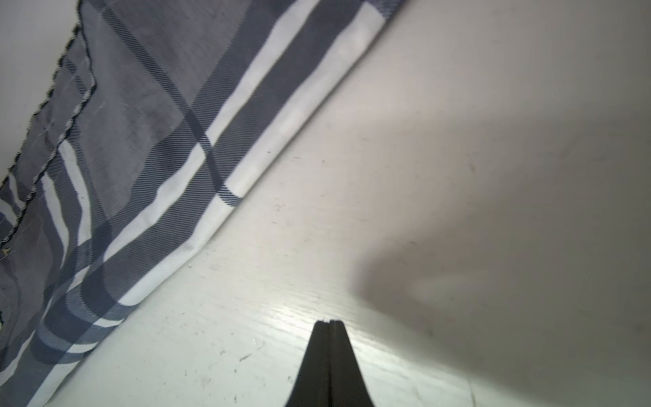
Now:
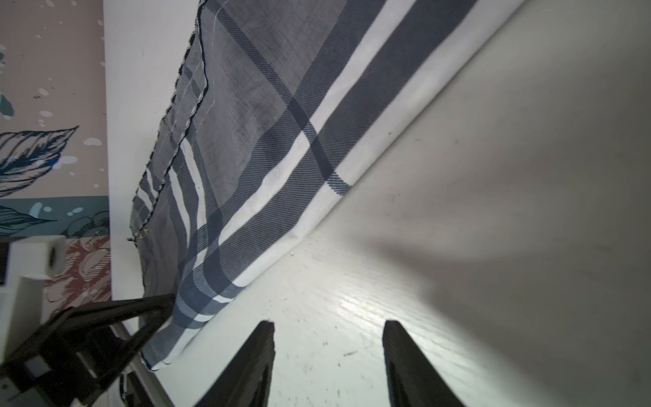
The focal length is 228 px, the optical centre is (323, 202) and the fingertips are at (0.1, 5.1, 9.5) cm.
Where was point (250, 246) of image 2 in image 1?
[141, 260]
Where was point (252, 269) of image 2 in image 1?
[143, 285]
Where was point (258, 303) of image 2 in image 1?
[154, 321]
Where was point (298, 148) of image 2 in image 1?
[194, 160]
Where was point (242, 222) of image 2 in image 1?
[135, 235]
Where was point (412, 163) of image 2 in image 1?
[292, 178]
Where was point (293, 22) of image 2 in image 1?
[190, 36]
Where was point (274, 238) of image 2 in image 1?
[169, 250]
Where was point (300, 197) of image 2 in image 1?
[196, 208]
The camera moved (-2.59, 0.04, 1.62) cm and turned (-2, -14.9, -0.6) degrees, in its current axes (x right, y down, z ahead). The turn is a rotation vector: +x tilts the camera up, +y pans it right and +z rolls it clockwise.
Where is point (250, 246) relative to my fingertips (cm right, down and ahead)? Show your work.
Match in image 1: (141, 260)
Lens distortion: small
Corrected for the turn = (141, 260) rotated by (2, 14.9, 0.6) degrees = (223, 242)
Shift in x = 223 − 250 = -27 px
Pixels from centre = 223 − 323 = -100 px
Depth = (focal length × move right − pixels from centre × move ahead) ÷ shift = (228 × (-2.59) − (-100) × 1.62) ÷ (-27) = (-590.52 − (-162)) ÷ (-27) = -428.52 ÷ (-27) = 15.9 cm
Right of the camera ≈ -5.1 cm
Down from the camera ≈ 2.8 cm
From the fingertips = (right, down, depth) − fingertips = (-5.1, 2.8, 15.9) − (0.1, 5.1, 9.5) = (-5.2, -2.3, 6.4) cm
Would the fingertips close on that exact spot? no
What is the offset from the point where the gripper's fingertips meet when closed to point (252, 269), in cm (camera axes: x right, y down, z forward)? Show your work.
Match in image 1: (143, 285)
Lens distortion: small
Corrected for the turn = (143, 285) rotated by (2, 14.9, 0.6) degrees = (225, 264)
Shift in x = 225 − 252 = -27 px
Pixels from centre = 225 − 323 = -98 px
Depth = (focal length × move right − pixels from centre × move ahead) ÷ shift = (228 × (-2.59) − (-98) × 1.62) ÷ (-27) = (-590.52 − (-158.76)) ÷ (-27) = -431.76 ÷ (-27) = 16.0 cm
Right of the camera ≈ -5.0 cm
Down from the camera ≈ 4.4 cm
From the fingertips = (right, down, depth) − fingertips = (-5.0, 4.4, 16.0) − (0.1, 5.1, 9.5) = (-5.1, -0.7, 6.5) cm
Would the fingertips close on that exact spot? no
